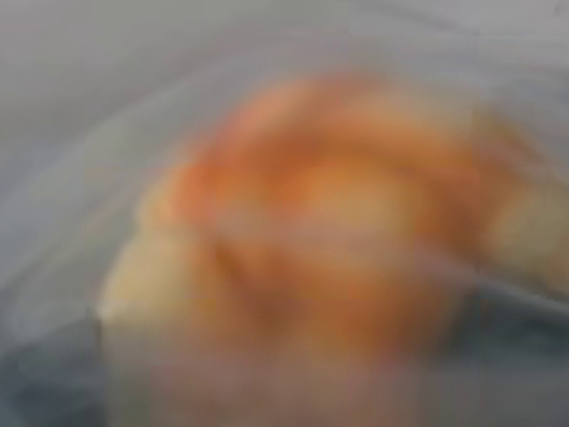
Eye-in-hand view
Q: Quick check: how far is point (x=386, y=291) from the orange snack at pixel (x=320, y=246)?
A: roughly 1.2 cm
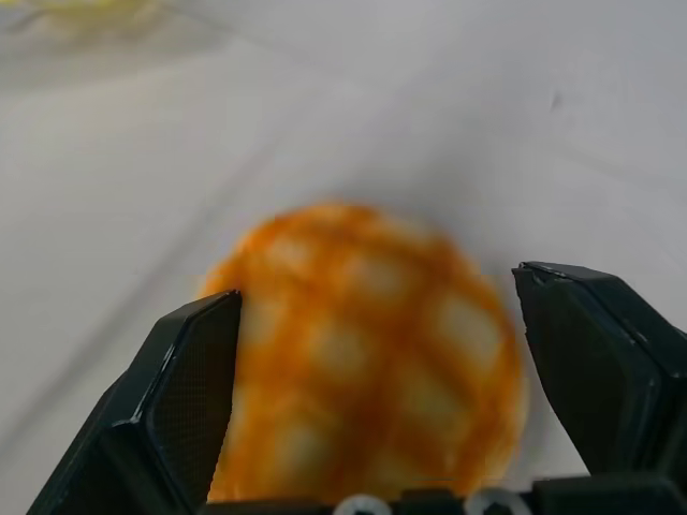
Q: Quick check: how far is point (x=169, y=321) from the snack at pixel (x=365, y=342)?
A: roughly 3.7 cm
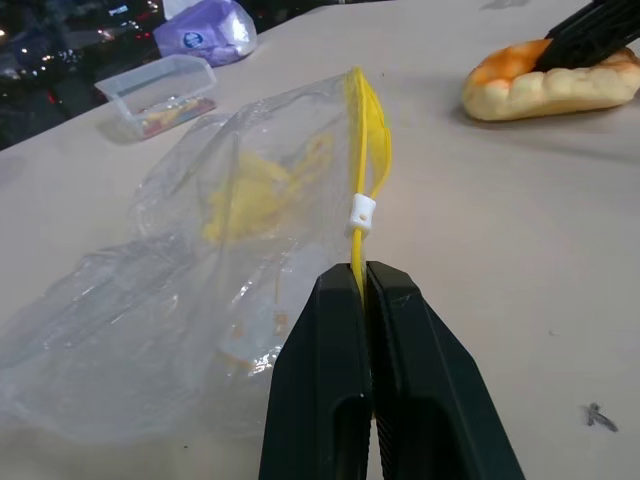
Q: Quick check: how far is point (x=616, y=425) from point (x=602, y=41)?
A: roughly 20.8 cm
